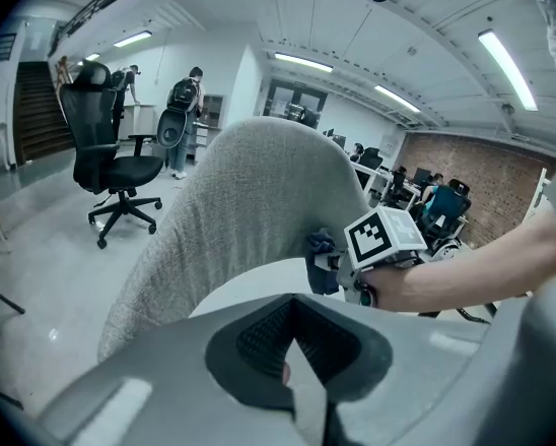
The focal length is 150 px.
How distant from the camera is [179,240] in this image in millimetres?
153

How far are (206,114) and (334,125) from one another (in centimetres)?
345.7

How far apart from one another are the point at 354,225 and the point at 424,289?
0.396ft

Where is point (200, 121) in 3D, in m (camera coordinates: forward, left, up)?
(2.398, 1.481, 1.871)

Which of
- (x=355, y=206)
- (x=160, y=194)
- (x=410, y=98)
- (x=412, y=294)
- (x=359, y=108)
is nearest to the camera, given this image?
(x=412, y=294)

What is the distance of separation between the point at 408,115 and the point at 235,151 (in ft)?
17.595

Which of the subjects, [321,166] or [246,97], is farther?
[246,97]

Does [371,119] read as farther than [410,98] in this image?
Yes

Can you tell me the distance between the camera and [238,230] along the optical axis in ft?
0.782

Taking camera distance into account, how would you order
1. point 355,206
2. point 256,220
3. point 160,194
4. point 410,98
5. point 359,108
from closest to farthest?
point 256,220 < point 355,206 < point 160,194 < point 410,98 < point 359,108

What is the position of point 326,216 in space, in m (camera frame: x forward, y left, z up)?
(0.305, -0.099, 0.012)

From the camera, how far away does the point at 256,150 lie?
8.28 inches

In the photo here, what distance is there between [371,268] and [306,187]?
0.176 metres

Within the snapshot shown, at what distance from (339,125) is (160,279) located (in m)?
5.072

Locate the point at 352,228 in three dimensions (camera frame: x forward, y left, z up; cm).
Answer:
(20.3, -10.6, -0.8)

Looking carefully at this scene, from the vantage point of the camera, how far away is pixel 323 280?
0.301 meters

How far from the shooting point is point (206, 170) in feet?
0.564

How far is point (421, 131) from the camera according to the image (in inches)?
113.84

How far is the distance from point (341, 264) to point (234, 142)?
0.234 m

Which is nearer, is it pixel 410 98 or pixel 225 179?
pixel 225 179

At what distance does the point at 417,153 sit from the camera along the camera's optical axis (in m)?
3.178

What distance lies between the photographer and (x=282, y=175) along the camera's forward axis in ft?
0.813

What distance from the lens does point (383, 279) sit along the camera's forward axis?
0.165 metres
